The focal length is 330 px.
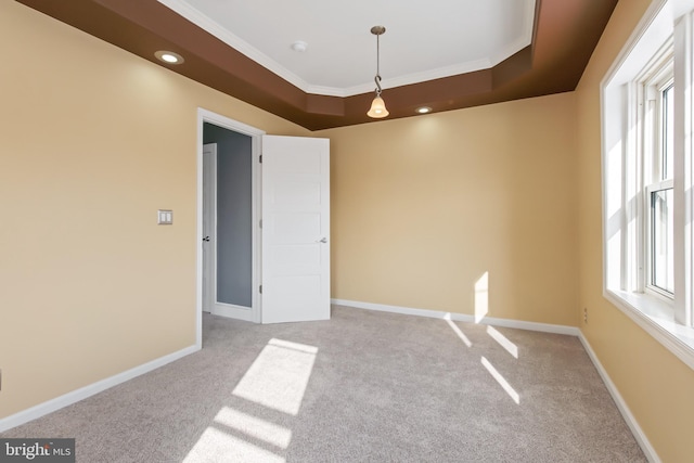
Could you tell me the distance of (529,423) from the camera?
1.87 meters

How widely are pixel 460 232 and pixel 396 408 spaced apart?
7.67 ft

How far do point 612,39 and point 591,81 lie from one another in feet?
1.98

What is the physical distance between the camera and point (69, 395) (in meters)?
2.11

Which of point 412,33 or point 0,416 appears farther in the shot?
point 412,33

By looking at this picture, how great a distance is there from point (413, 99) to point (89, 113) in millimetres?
2957

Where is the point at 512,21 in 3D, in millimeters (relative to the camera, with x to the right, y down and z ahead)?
(1317, -1675, 2596)

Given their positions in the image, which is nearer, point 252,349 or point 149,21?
point 149,21

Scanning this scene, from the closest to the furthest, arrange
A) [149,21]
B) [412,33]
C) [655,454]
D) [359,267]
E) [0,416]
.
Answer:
[655,454]
[0,416]
[149,21]
[412,33]
[359,267]

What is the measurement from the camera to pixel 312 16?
2557 millimetres

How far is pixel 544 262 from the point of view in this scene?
3428 millimetres

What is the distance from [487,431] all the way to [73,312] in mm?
2673

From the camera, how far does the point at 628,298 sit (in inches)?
77.4

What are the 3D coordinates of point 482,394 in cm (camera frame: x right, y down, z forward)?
(91, 110, 220)

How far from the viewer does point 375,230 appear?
4.36 metres

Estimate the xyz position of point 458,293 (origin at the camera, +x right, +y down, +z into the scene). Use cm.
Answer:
(131, 73, 386)

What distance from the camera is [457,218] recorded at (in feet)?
12.6

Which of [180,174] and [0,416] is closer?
[0,416]

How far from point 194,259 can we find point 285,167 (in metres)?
1.48

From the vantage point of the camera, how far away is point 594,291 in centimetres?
266

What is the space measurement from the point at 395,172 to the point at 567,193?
1.89 meters

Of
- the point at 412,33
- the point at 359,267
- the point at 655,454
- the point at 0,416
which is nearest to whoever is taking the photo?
the point at 655,454

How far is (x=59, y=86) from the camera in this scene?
6.84 feet
